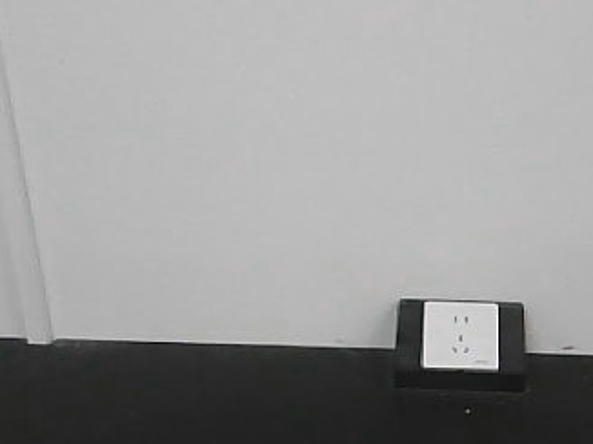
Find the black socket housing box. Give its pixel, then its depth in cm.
(442, 346), 99.8 cm
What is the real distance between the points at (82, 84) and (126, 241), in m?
0.18
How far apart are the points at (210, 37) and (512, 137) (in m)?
0.34
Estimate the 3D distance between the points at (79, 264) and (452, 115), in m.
0.47
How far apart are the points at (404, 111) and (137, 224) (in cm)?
33.7
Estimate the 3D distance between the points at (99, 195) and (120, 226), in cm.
4.2
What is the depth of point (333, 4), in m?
0.92
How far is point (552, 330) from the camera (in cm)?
105.7
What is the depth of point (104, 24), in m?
0.95
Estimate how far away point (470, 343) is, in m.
1.00
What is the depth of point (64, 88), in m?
0.98
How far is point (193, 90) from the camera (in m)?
0.96
